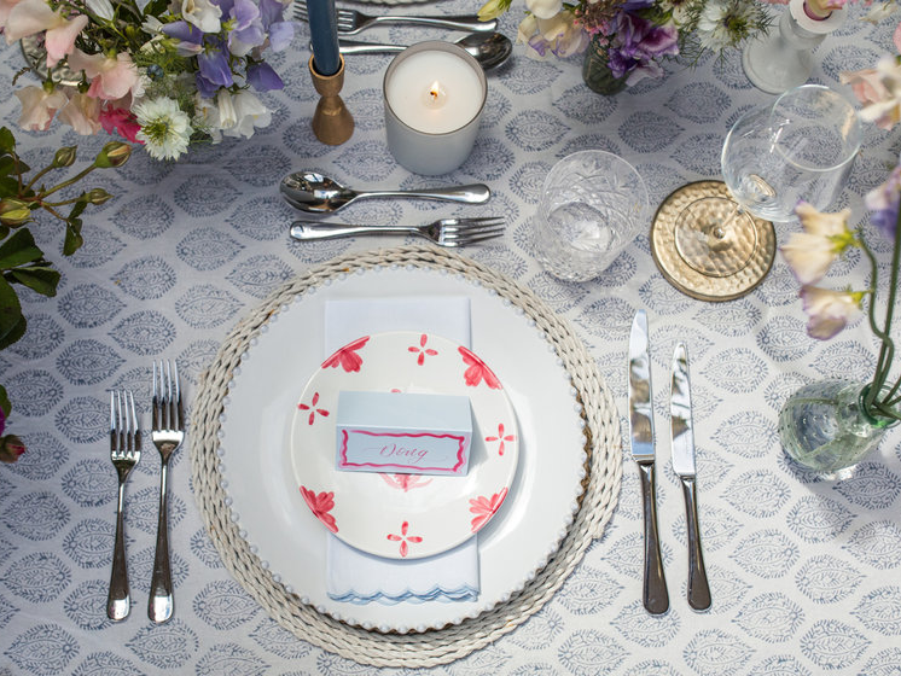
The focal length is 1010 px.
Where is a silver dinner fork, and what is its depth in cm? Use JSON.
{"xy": [166, 446], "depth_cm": 81.5}
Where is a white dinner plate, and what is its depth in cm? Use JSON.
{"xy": [286, 506], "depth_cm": 80.1}
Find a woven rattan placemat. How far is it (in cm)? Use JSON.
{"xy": [472, 627], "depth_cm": 78.7}
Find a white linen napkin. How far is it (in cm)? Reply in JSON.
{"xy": [364, 565], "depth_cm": 78.4}
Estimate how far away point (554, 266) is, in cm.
84.7
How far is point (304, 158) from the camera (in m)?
0.885
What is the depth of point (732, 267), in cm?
85.1
